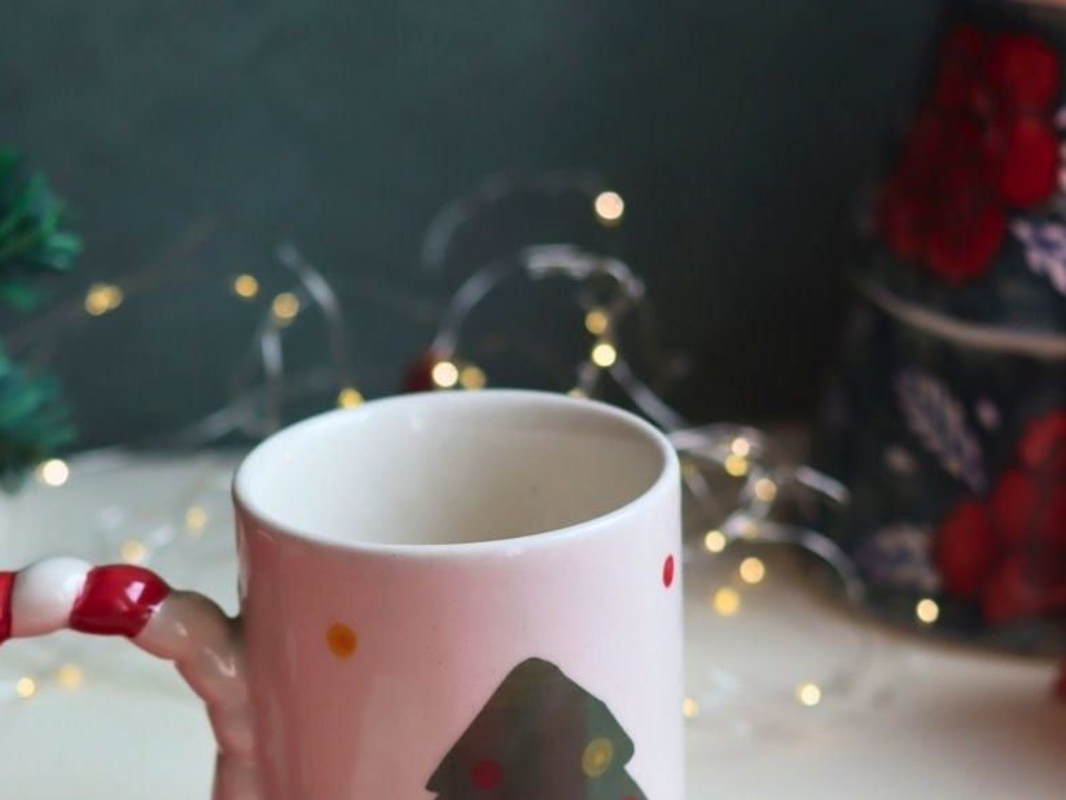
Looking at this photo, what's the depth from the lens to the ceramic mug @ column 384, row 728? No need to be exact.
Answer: About 54 cm
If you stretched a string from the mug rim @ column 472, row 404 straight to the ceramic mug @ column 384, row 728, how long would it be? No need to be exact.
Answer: About 8 cm
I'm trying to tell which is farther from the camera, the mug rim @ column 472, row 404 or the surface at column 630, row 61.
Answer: The surface at column 630, row 61
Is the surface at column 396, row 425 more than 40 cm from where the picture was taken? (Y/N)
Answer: Y
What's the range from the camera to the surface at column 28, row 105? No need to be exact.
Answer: About 77 cm
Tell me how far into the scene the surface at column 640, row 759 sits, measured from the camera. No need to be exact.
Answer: About 55 cm
